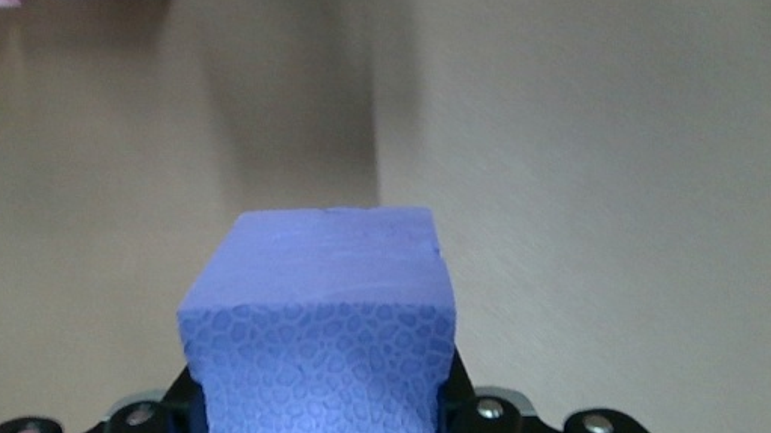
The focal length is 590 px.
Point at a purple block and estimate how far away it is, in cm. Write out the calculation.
Location: (316, 322)
Edges: (188, 356), (452, 351)
Size in the image = sqrt((452 - 188)^2 + (356 - 351)^2) = 264 px
Physical size: about 5.6 cm
Distance from the camera = focal length * physical size / size in the image = 590 * 5.6 / 264 = 12.5 cm
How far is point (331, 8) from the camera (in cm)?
25.2
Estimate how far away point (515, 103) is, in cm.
25.6
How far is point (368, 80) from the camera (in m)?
0.256
